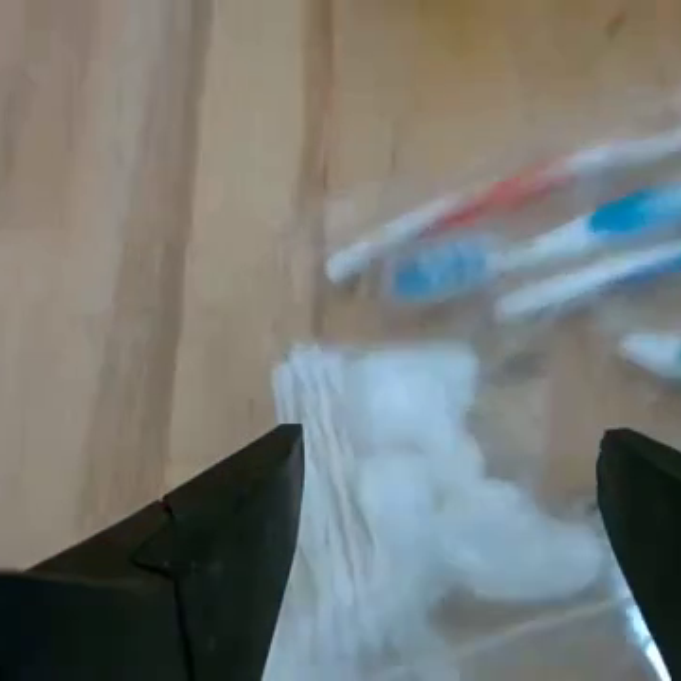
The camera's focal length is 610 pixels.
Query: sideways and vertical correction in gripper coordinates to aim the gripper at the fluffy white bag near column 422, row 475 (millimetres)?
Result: You'd move 1 millimetre left and 39 millimetres down.
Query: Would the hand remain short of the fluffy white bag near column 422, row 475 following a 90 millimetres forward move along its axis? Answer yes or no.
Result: No
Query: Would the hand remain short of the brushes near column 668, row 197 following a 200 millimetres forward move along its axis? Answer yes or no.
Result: No
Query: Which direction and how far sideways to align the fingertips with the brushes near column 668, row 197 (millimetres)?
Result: Approximately 76 millimetres right.
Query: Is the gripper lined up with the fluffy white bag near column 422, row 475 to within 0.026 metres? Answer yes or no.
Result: No
